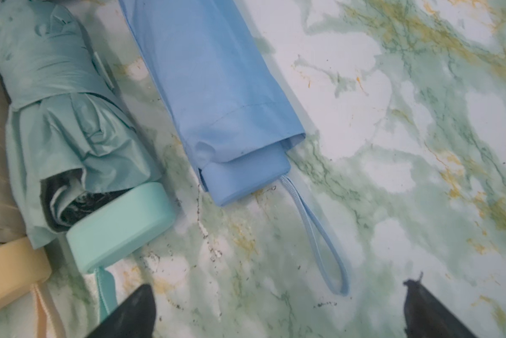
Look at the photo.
Measured left/right from the fingertips, the blue sleeve sits 46 mm to the left.
Depth-wise, along the approach, the blue sleeve lies in front of the fingers by 119 mm.
